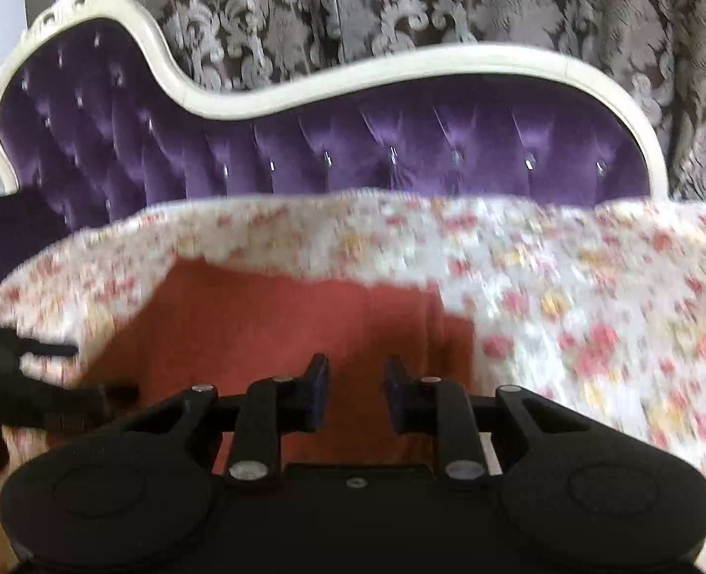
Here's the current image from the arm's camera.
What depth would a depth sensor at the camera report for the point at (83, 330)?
332mm

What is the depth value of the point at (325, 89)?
493mm

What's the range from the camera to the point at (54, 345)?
233mm

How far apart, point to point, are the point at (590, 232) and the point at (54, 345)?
559mm

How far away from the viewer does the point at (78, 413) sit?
170mm

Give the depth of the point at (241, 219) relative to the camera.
501mm

